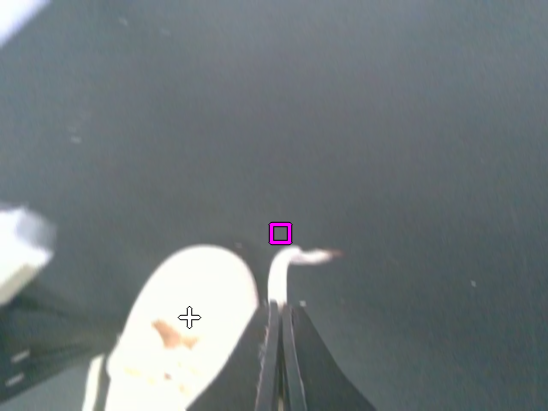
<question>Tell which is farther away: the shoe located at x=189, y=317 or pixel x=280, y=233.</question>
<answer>Pixel x=280, y=233</answer>
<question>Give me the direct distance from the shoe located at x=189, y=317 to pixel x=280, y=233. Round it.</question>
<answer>0.11 m</answer>
